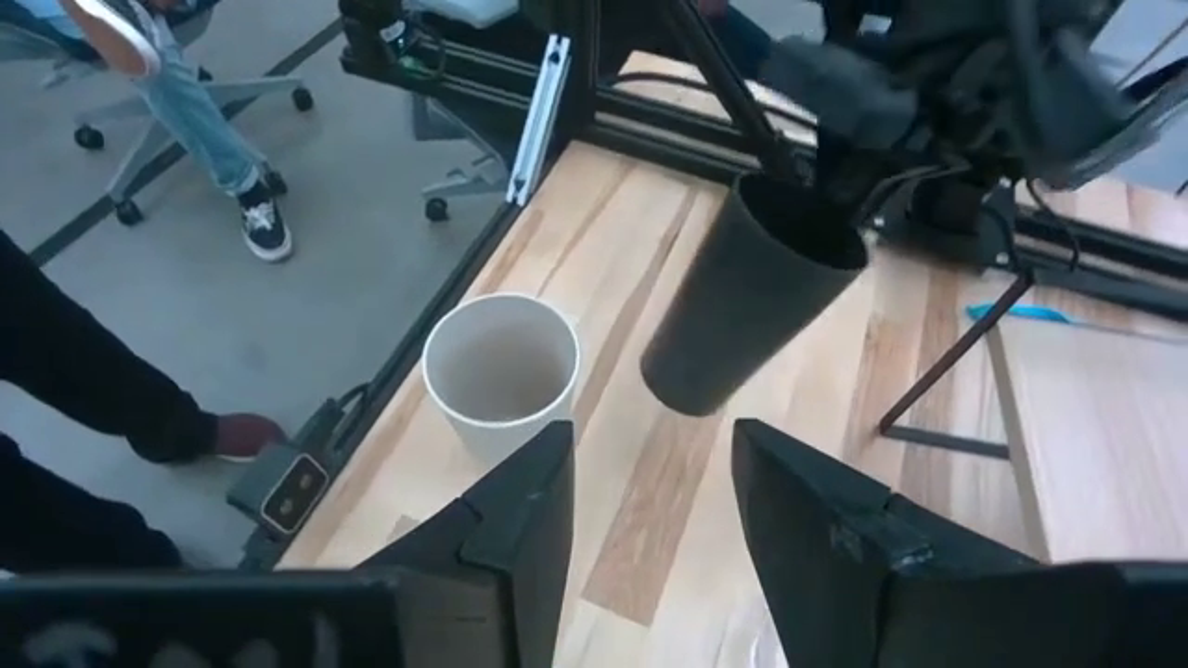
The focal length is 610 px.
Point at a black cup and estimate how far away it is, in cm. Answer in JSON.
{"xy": [782, 253], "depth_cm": 25.2}
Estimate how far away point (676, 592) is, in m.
0.379
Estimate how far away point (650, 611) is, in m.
0.372
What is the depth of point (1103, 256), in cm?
54.3
